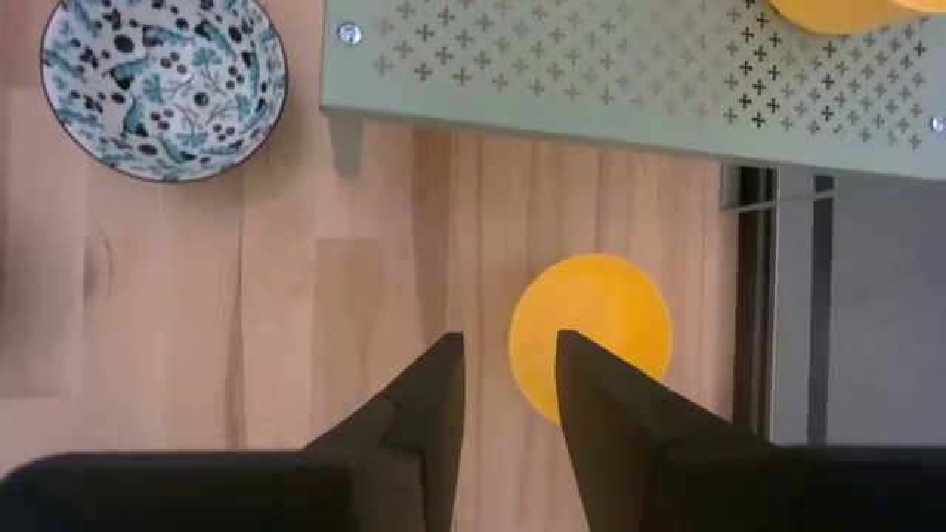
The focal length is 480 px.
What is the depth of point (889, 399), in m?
0.43
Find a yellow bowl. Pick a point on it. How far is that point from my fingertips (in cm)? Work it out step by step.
Where the fingertips would meet: pixel (515, 350), depth ≈ 10.9 cm
Yellow bowl: pixel (593, 296), depth ≈ 36.9 cm
Ahead = object depth - fingertip depth = 36.9 - 10.9 = 26.0 cm
Right of the fingertips ≈ 8.5 cm
Down from the fingertips ≈ 0.3 cm
Distance = sqrt(ahead^2 + right^2 + down^2) = sqrt(26.0^2 + 8.5^2 + 0.3^2) = 27.4 cm
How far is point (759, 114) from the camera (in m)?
0.23
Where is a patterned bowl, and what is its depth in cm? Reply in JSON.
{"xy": [166, 79], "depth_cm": 29.6}
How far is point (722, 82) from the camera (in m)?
0.22
